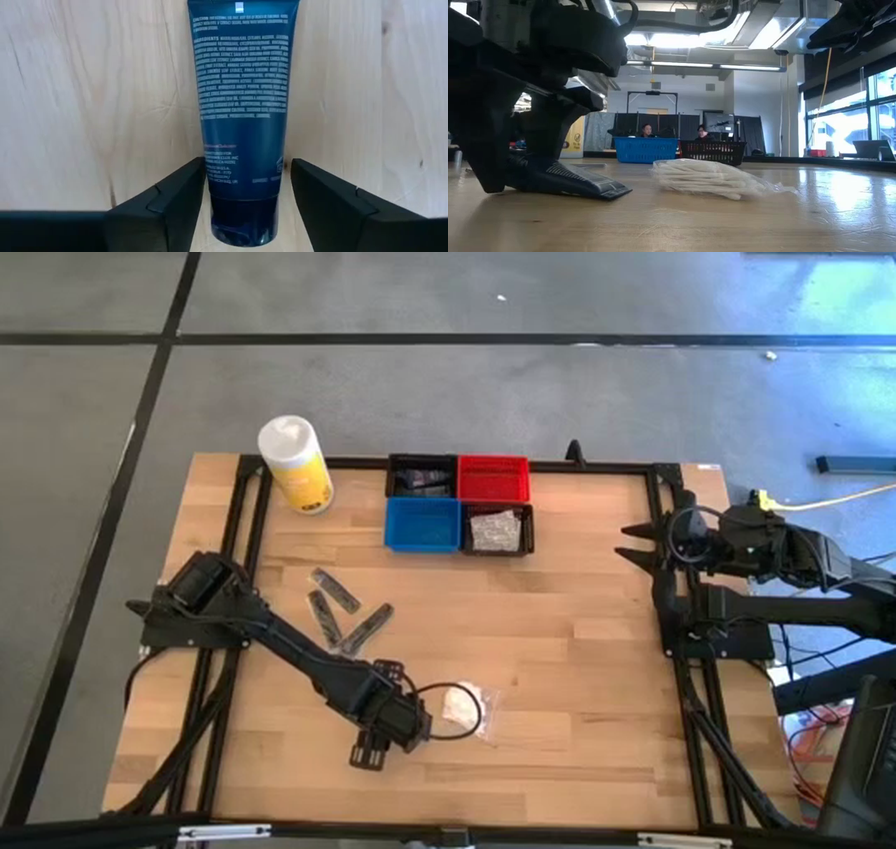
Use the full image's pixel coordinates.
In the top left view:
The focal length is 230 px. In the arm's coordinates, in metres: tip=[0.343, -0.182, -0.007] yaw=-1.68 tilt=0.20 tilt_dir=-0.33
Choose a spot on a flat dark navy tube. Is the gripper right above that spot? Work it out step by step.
Flat dark navy tube: pixel (241, 105)
Where the gripper would land: (247, 167)
Error right in the image: about -0.004 m
Error up in the image: about 0.031 m
Image right, in the arm's axes = (cos(yaw), sin(yaw)) = (cos(-1.68), sin(-1.68)) = (-0.109, -0.994)
Image up, in the arm's axes = (-sin(yaw), cos(yaw)) = (0.994, -0.109)
Move = error right * image right + error up * image up = -0.004 * (-0.109, -0.994) + 0.031 * (0.994, -0.109) = (0.031, 0.001) m
Goal = tip + move = (0.343, -0.182) + (0.031, 0.001) = (0.374, -0.181) m
Distance to move = sqrt(0.031^2 + 0.001^2) = 0.031 m
Lined up (within 0.02 m)? 0.031 >= 0.02, so no
